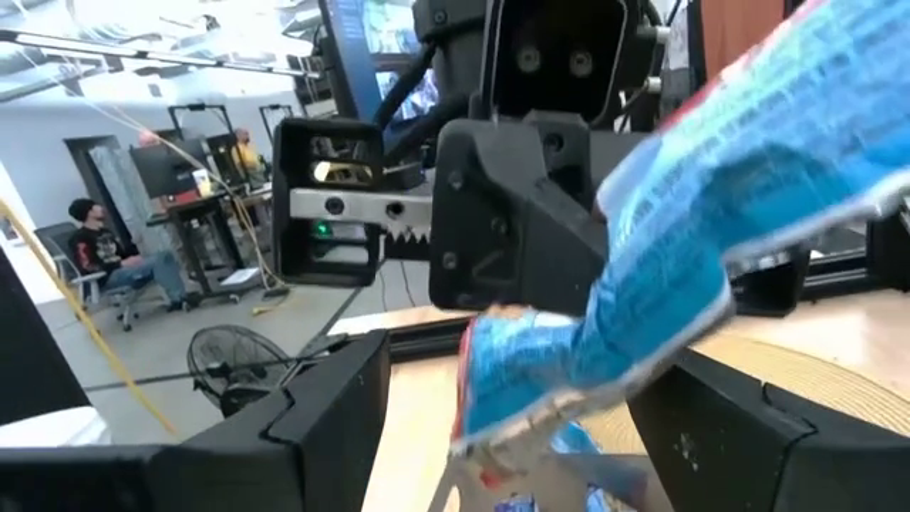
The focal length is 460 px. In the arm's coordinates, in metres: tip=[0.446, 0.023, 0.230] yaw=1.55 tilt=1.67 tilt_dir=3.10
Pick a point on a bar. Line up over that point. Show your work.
Bar: at (519, 361)
Where the gripper would land: (501, 340)
Offset right in the picture ≈ 0.002 m
Offset up in the picture ≈ -0.023 m
Picture right, in the arm's axes = (cos(yaw), sin(yaw)) = (cos(1.55), sin(1.55)) = (0.021, 1.000)
Picture up, in the arm's axes = (-sin(yaw), cos(yaw)) = (-1.000, 0.021)
Move = offset right × picture right + offset up × picture up = 0.002 × (0.021, 1.000) + (-0.023) × (-1.000, 0.021) = (0.023, 0.002) m
Goal = tip + move = (0.446, 0.023) + (0.023, 0.002) = (0.469, 0.025) m
Distance to move = √(0.023² + 0.002²) = 0.023 m
Already lined up (within 0.02 m)? 0.023 ≥ 0.02, so no
